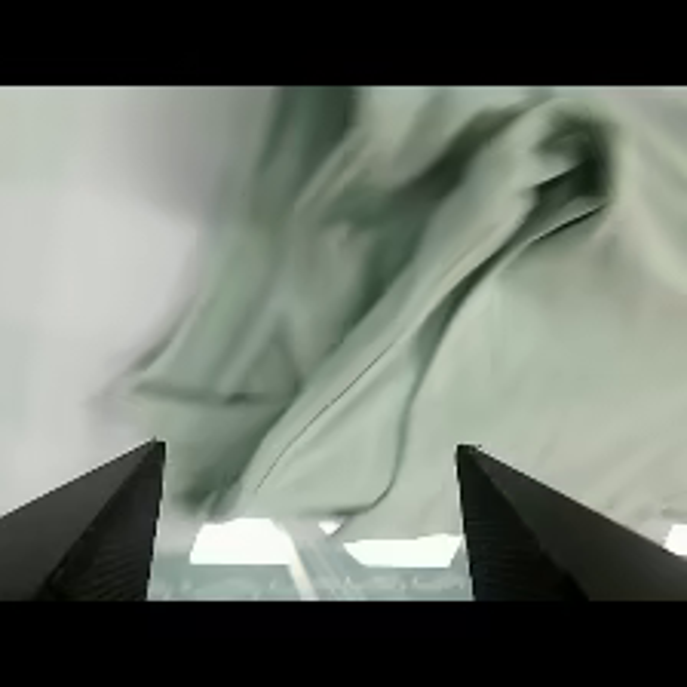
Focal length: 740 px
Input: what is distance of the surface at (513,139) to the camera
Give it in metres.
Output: roughly 0.241 m
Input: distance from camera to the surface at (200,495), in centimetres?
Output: roughly 25.1 cm
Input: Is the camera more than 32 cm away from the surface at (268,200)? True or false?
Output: false
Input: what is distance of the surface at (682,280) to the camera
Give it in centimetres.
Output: roughly 30.7 cm
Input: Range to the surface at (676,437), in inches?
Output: roughly 14.2 in
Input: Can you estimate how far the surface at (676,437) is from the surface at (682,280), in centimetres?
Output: roughly 9.3 cm
